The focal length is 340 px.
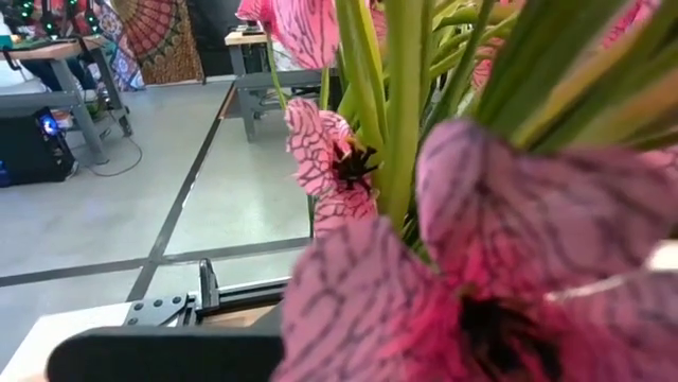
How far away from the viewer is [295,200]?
2180 millimetres

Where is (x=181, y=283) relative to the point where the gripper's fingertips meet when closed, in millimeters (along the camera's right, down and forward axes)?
(-752, 395, 1469)

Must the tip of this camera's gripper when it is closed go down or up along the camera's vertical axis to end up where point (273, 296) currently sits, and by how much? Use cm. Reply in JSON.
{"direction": "down", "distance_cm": 9.9}

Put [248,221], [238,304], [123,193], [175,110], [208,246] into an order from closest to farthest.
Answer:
[238,304]
[208,246]
[248,221]
[123,193]
[175,110]

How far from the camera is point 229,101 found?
3.999 m

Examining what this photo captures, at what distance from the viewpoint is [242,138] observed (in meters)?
3.044

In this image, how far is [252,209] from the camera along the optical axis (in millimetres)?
2103

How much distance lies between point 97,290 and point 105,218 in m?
0.658

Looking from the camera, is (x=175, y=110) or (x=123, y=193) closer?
(x=123, y=193)

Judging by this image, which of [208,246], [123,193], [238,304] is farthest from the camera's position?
[123,193]

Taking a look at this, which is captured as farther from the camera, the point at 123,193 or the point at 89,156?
the point at 89,156

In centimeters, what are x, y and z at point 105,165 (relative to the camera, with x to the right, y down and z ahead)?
(-188.5, -23.3, 270.7)

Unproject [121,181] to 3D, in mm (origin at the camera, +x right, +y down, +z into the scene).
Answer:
(-1595, -89, 2459)

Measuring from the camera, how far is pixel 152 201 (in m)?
2.216

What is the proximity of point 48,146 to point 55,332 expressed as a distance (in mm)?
2735

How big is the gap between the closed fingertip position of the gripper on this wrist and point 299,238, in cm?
178.2

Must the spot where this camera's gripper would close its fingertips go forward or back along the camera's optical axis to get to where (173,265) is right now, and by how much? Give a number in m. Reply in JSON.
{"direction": "forward", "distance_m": 1.578}

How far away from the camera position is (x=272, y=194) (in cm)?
223.8

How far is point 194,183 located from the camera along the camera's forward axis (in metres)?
2.408

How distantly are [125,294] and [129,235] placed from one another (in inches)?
18.93

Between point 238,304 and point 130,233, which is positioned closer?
point 238,304

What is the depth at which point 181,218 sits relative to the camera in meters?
2.042

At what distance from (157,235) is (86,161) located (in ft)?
4.658

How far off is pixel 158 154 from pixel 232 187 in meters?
0.963

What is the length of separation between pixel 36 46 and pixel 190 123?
125.6 cm

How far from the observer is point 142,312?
1.208 ft

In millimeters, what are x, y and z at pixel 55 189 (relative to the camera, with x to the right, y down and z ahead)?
(-2032, -35, 2406)
